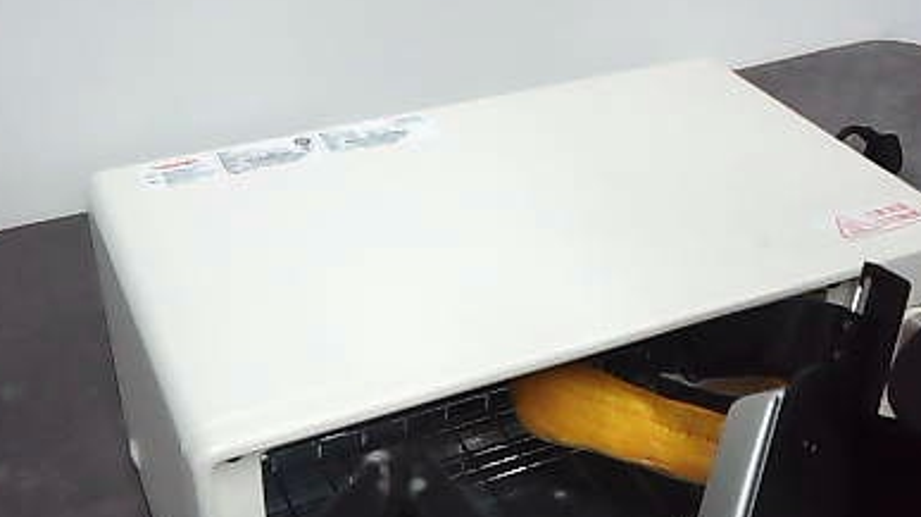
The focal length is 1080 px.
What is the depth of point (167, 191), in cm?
50.0
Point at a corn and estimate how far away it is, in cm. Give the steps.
Pixel: (634, 418)
Edges: (603, 456), (625, 381)
Apparent size = √((625 - 603)² + (456 - 381)²) = 78 px
Actual size ≈ 3.2 cm
Depth = focal length × actual size / apparent size = 1080 × 3.2 / 78 = 44.3 cm
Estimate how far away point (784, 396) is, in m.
0.285
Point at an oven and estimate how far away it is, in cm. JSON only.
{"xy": [527, 222], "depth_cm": 47.9}
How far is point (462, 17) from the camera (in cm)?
92.2
